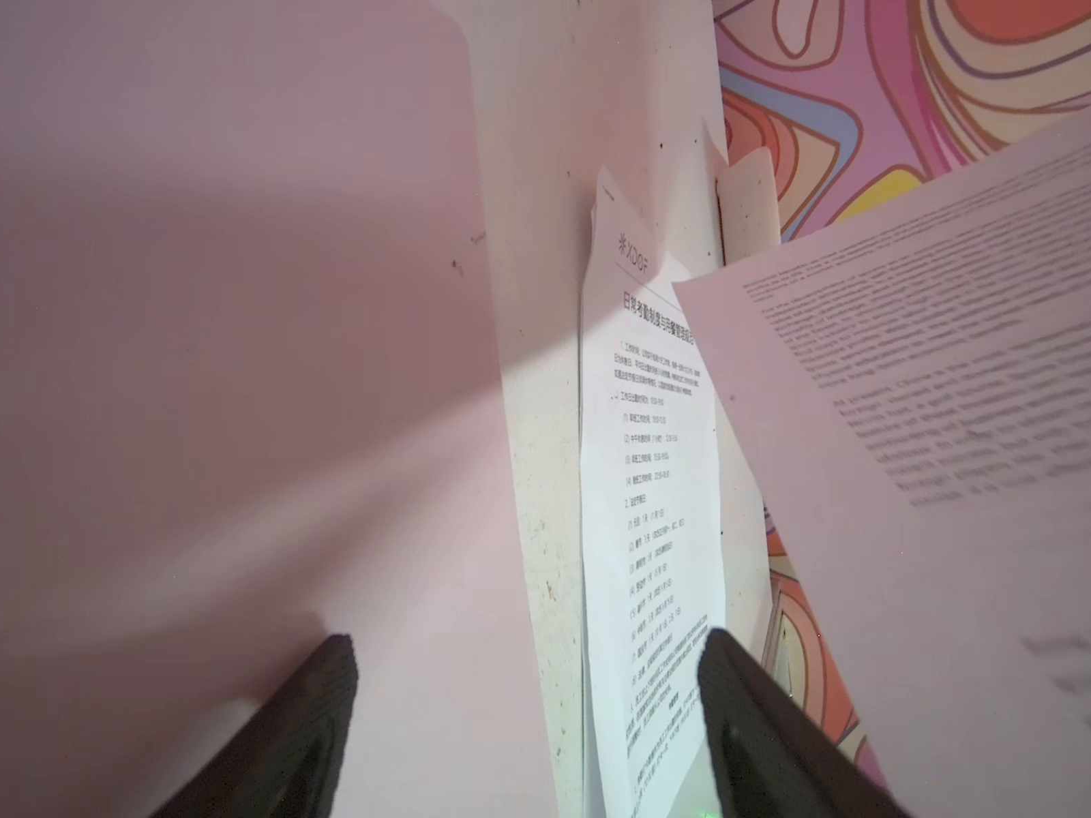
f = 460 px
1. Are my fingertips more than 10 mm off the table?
yes
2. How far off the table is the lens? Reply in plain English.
It's 92 mm up.
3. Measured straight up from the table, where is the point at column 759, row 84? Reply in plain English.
Its height is 24 mm.
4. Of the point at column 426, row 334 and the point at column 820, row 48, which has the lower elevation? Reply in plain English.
It's the point at column 426, row 334.
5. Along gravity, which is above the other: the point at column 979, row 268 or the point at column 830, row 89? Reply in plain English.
It's the point at column 979, row 268.
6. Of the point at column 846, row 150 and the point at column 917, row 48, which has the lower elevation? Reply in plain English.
It's the point at column 846, row 150.
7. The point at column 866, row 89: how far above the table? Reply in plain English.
It's 115 mm up.
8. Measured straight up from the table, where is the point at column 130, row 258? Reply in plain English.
It's 0 mm up.
